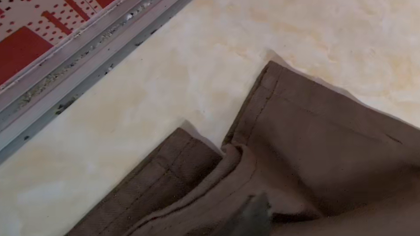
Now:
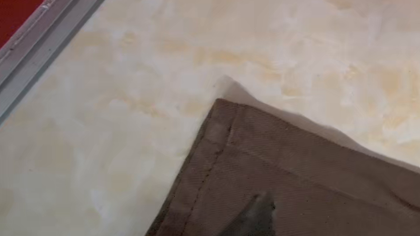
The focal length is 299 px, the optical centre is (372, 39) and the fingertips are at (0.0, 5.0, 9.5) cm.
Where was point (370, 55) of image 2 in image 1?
[383, 44]
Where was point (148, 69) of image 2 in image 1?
[242, 28]
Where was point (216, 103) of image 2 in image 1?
[269, 63]
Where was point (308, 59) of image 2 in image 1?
[345, 40]
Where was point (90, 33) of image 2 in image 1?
out of view
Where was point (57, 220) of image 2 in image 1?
[173, 114]
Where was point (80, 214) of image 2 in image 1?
[189, 112]
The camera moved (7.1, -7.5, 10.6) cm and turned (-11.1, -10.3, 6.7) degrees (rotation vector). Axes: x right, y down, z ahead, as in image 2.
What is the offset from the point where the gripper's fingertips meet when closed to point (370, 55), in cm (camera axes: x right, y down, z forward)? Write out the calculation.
Same point in image 1: (383, 44)
Lens distortion: small
Corrected for the turn = (383, 44) rotated by (11.1, 10.3, -6.7) degrees = (436, -20)
Disparity in y = -20 - 55 = -75 px
Pixels from centre = -20 - 39 = -59 px
Depth = (focal length * move down - pixels from centre * move ahead) / disparity = (299 * (-7.5) - (-59) * 10.6) / (-75) = (-2242.5 - (-625.4)) / (-75) = -1617.1 / (-75) = 21.6 cm
Right of the camera = (x - centre x) * depth / focal length = (370 - 372) * 21.6 / 299 = -0.1 cm
Down from the camera = (y - centre y) * depth / focal length = (55 - 39) * 21.6 / 299 = 1.2 cm
From the fingertips = (right, down, depth) - fingertips = (-0.1, 1.2, 21.6) - (0.0, 5.0, 9.5) = (-0.1, -3.8, 12.1) cm
Between the fingers? no
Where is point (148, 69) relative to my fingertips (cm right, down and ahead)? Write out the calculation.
Same point in image 1: (242, 28)
Lens distortion: small
Corrected for the turn = (242, 28) rotated by (11.1, 10.3, -6.7) degrees = (296, -17)
Disparity in x = 296 - 148 = 148 px
Pixels from centre = 296 - 372 = -76 px
Depth = (focal length * move right - pixels from centre * move ahead) / disparity = (299 * 7.1 - (-76) * 10.6) / 148 = (2122.9 - (-805.6)) / 148 = 2928.5 / 148 = 19.8 cm
Right of the camera = (x - centre x) * depth / focal length = (148 - 372) * 19.8 / 299 = -14.8 cm
Down from the camera = (y - centre y) * depth / focal length = (69 - 39) * 19.8 / 299 = 2.0 cm
From the fingertips = (right, down, depth) - fingertips = (-14.8, 2.0, 19.8) - (0.0, 5.0, 9.5) = (-14.8, -3.0, 10.3) cm
Between the fingers? no
